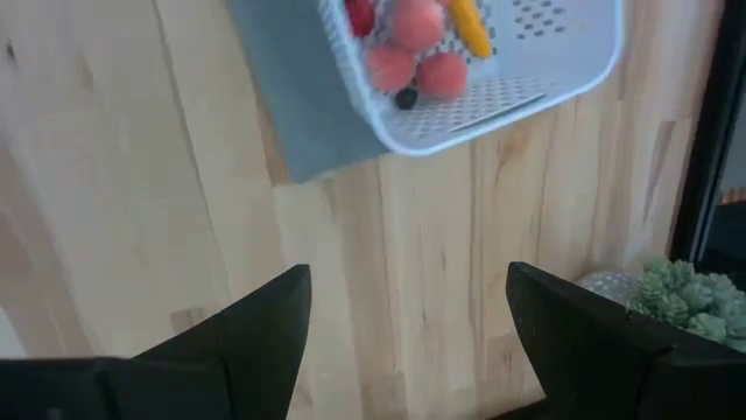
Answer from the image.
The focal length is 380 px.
Which ways, and how much each, should the gripper shift so its fingertips land on the small red fruit at pixel (364, 18) (mm)? A rough figure will do. Digits only. Positive means right and up and forward. -> [-17, 86, 163]
How far must the fingertips go to be at the pink toy fruit at pixel (441, 74) (mm)? A rough figure will do. Digits only. -> 174
Is the small dark berry at pixel (405, 99) less than 400 mm from where the fingers end? Return a boolean. -> true
